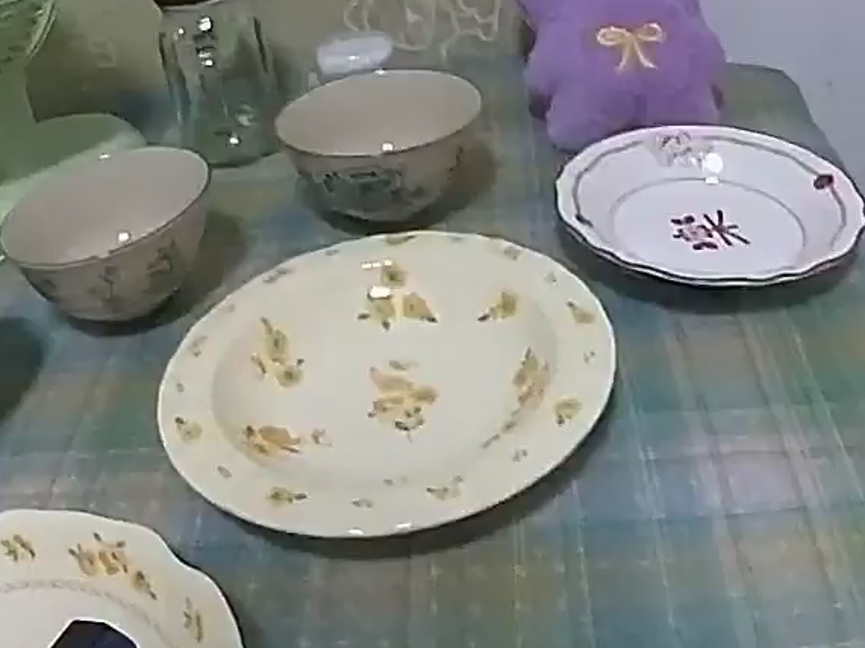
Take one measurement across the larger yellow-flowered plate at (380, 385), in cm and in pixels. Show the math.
Physical size ≈ 20.6 cm
Opposite edges: (162, 441), (611, 328)
Size in pixels = √((611 - 162)² + (441 - 328)²) = 463 px
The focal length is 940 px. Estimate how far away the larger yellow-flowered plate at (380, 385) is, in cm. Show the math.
Distance = focal length · physical size / size in pixels = 940 · 20.6 / 463 = 41.8 cm
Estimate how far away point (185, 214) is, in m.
0.459
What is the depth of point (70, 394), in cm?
46.0
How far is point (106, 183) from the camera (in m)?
0.516
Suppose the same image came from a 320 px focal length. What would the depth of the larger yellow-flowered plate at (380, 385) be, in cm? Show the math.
Distance = focal length · physical size / size in pixels = 320 · 20.6 / 463 = 14.2 cm
